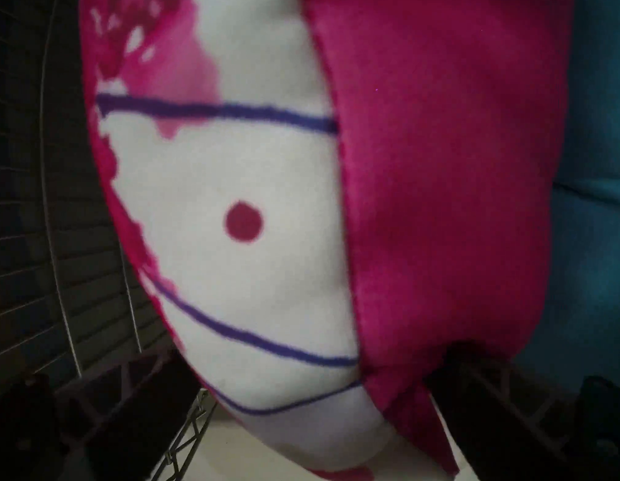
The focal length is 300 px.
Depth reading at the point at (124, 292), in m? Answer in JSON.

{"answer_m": 0.248}

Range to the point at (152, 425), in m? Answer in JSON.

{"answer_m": 0.069}

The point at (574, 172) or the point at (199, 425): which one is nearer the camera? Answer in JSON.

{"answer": "point at (574, 172)"}

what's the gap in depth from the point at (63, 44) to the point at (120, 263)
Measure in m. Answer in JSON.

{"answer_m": 0.068}

